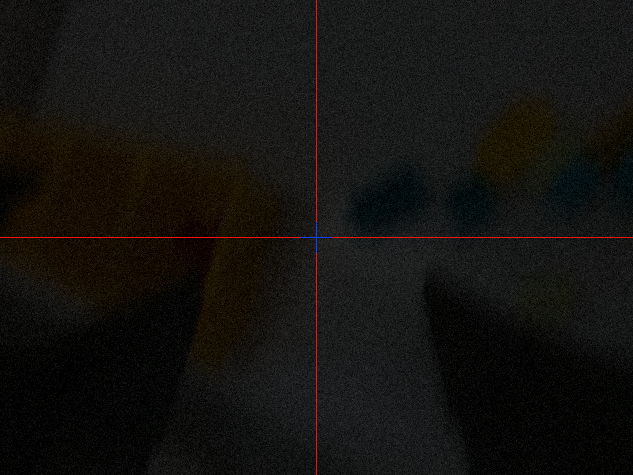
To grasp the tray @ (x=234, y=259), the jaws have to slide left.
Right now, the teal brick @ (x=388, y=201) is 19.5 centimeters from the gripper tips.
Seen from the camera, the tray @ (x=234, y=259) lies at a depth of 32.9 centimeters.
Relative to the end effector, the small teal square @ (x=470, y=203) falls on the right.
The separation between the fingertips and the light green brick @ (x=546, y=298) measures 19.0 centimeters.
